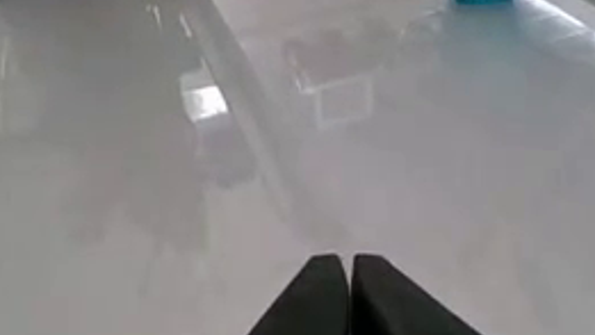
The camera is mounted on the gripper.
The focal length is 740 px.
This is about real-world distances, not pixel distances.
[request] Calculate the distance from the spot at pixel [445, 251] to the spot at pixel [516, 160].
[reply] 77mm
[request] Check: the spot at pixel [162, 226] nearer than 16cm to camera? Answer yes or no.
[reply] no
